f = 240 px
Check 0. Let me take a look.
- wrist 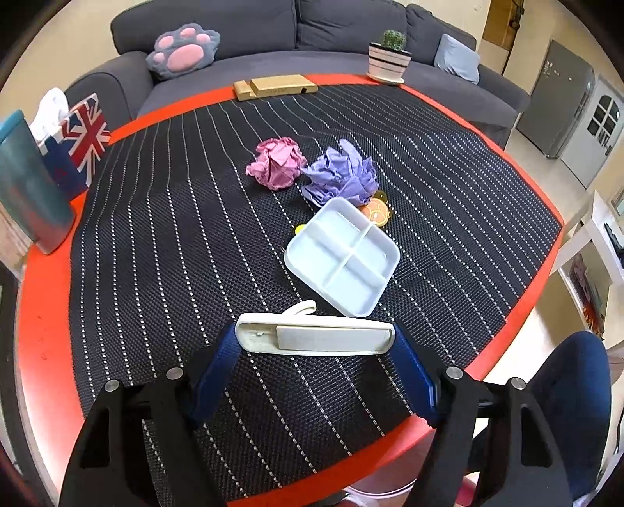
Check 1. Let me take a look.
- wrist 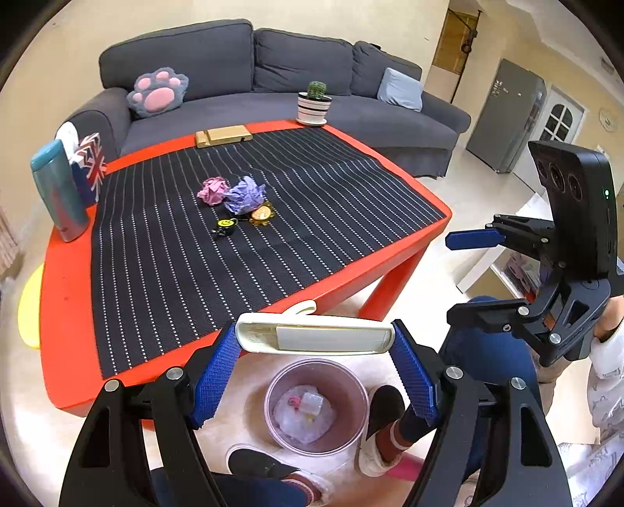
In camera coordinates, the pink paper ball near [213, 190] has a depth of 29.5 centimetres.
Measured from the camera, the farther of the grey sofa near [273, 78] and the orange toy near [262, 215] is the grey sofa.
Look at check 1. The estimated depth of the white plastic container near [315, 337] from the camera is 10.3 centimetres.
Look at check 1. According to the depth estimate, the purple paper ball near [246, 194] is 30.3 centimetres from the camera.
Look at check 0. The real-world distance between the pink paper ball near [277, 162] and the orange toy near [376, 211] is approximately 7.8 centimetres.
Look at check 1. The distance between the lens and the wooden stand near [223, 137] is 45.3 centimetres.
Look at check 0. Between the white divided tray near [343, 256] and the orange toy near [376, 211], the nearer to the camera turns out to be the white divided tray.
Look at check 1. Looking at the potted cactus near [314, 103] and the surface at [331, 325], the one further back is the potted cactus near [314, 103].
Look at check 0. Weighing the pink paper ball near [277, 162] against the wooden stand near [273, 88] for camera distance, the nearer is the pink paper ball.
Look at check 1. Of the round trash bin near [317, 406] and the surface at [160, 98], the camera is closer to the round trash bin near [317, 406].
